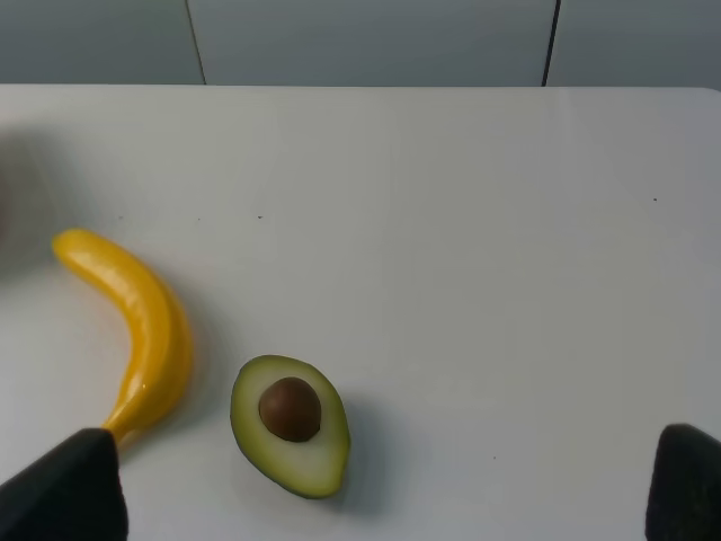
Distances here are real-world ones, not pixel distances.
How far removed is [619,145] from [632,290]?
157 mm

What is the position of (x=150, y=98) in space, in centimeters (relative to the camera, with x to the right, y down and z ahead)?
(-19.0, -15.5, 61.7)

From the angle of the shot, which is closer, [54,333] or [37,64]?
[54,333]

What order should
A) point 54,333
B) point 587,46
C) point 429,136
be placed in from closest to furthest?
point 54,333, point 429,136, point 587,46

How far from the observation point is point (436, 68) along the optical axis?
0.739 metres

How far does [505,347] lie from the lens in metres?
0.451

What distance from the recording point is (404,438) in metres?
0.410

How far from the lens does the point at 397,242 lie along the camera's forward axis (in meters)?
0.509

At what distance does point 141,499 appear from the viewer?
38.5 cm

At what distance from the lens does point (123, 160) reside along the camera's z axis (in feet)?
1.851

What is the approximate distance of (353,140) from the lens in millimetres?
583

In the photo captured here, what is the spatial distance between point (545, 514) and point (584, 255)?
0.652ft

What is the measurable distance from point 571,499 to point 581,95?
0.382 m

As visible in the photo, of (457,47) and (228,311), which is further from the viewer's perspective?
(457,47)

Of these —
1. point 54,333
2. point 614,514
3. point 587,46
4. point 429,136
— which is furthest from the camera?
point 587,46

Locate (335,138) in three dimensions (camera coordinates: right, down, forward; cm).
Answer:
(-2.4, -11.4, 58.5)

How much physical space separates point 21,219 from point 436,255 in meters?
0.312

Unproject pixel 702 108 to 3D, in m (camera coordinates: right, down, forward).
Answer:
(0.301, -0.145, 0.615)

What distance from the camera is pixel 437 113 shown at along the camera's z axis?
1.995 feet

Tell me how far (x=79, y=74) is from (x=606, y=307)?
63.5 cm

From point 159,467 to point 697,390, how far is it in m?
0.330

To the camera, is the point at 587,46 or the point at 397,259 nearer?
the point at 397,259

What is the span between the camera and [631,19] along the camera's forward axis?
2.250 feet
